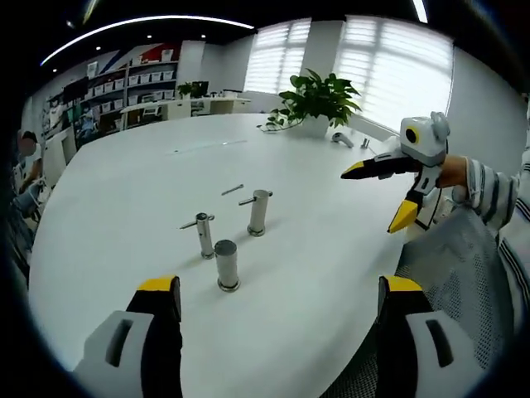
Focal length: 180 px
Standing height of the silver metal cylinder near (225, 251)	0.065 m
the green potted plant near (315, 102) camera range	0.714 m
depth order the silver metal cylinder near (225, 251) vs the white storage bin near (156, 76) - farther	the white storage bin
